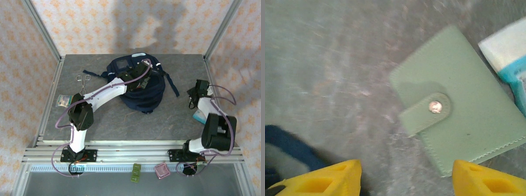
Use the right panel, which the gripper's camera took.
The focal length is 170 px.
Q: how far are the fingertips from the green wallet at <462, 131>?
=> 6 centimeters
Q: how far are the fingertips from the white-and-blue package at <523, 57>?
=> 11 centimeters
